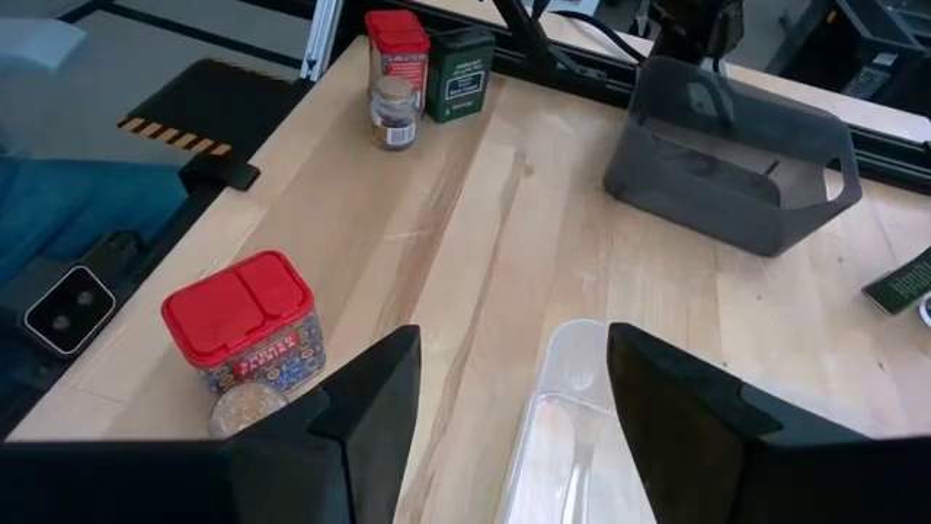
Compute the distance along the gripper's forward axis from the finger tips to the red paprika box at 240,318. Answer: about 11.5 cm
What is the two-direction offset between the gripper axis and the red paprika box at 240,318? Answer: left by 12.4 cm and down by 5.3 cm
